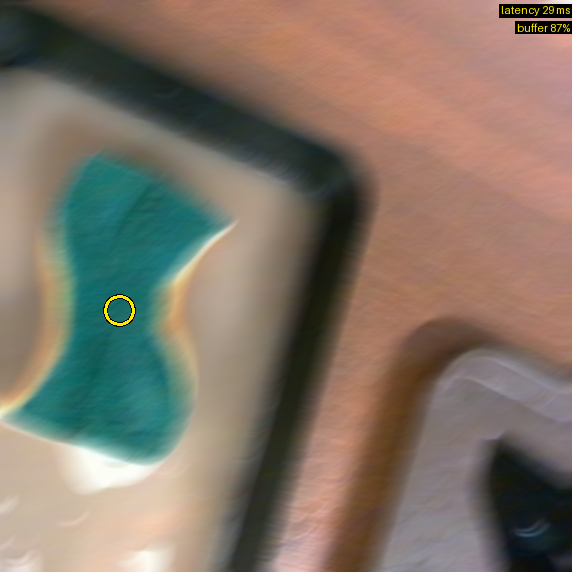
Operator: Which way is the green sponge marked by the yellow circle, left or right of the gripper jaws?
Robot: left
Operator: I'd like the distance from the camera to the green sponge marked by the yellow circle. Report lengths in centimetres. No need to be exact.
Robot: 21 centimeters
